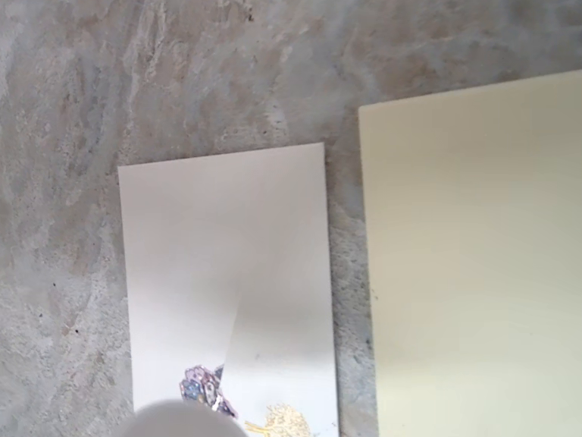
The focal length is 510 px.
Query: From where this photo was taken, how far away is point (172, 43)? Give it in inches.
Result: 8.6
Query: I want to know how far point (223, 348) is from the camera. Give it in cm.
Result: 21.9
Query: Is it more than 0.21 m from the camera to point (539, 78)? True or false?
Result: False
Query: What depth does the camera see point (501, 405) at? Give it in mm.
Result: 164
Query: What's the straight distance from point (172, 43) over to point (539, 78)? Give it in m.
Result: 0.139
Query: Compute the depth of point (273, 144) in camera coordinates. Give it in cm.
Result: 19.9
